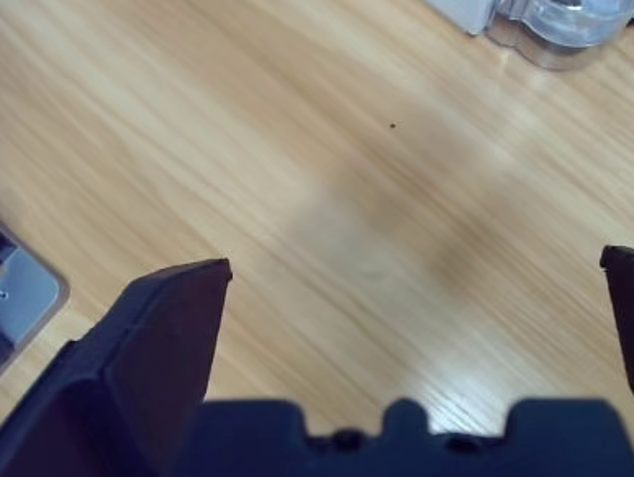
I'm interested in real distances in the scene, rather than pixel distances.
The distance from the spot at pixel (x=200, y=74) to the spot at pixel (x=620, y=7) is 0.24 meters.
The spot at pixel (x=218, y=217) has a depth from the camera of 0.30 meters.
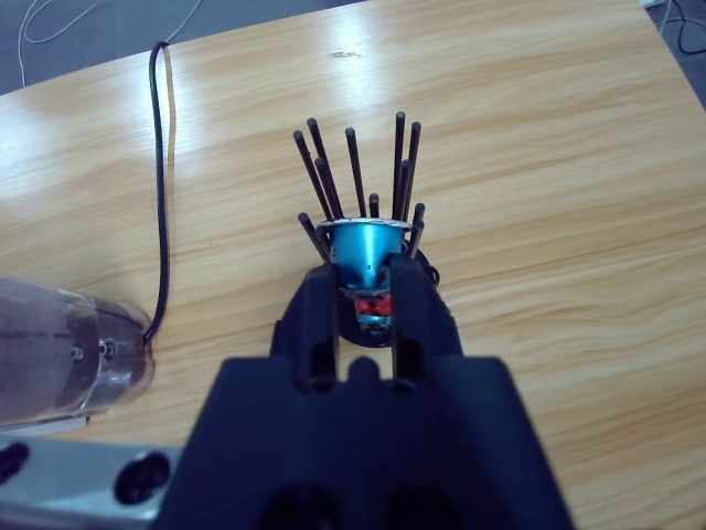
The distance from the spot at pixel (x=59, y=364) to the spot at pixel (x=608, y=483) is 0.42 meters.
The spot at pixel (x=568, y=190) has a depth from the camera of 0.33 meters.
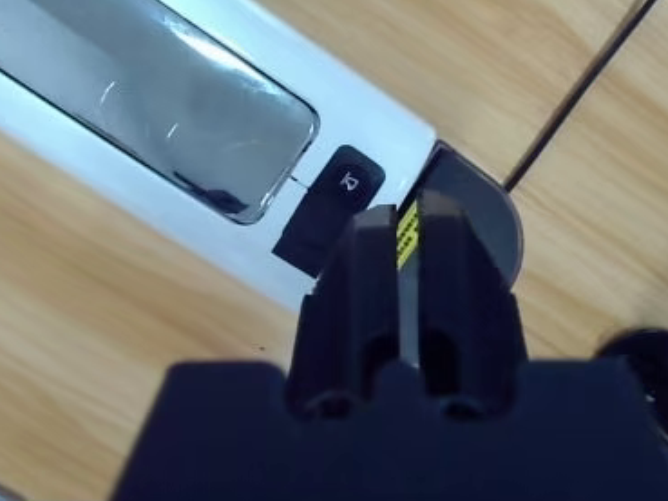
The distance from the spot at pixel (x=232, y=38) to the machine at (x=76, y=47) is 0.05 meters.
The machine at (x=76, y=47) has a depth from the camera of 0.19 meters.
